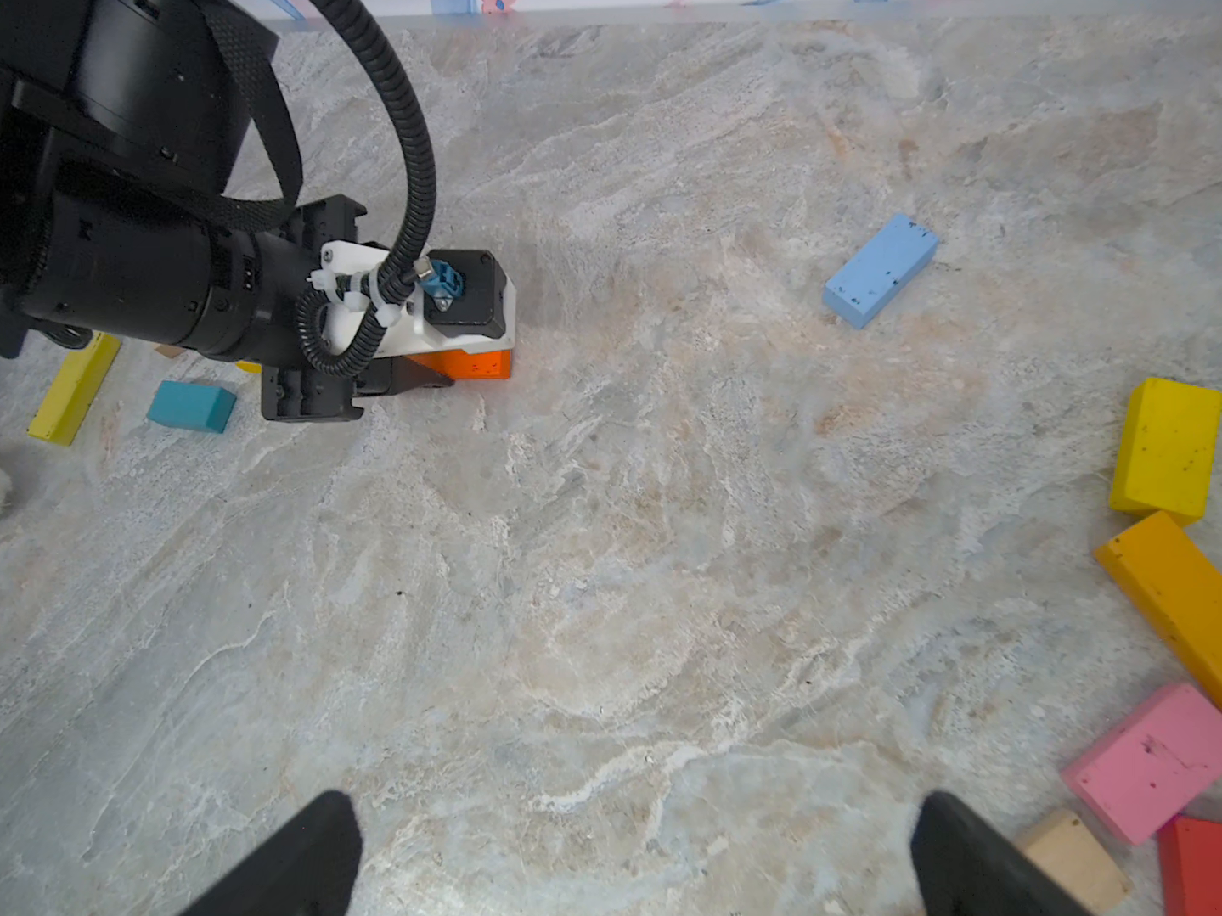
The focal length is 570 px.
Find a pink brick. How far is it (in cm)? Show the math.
Location: (1161, 758)
Edges: (1095, 813), (1216, 709)
Size in pixels = √((1216 − 1095)² + (813 − 709)²) = 160 px
Physical size ≈ 6.4 cm
Distance = focal length × physical size / size in pixels = 570 × 6.4 / 160 = 22.8 cm
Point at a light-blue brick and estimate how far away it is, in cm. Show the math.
Location: (894, 255)
Edges: (837, 312), (923, 226)
Size in pixels = √((923 − 837)² + (312 − 226)²) = 122 px
Physical size ≈ 6.8 cm
Distance = focal length × physical size / size in pixels = 570 × 6.8 / 122 = 31.8 cm
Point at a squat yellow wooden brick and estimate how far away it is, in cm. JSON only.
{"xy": [74, 390], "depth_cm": 44.4}
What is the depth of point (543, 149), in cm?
43.1
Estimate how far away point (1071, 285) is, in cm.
31.5
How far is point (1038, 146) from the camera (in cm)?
34.4
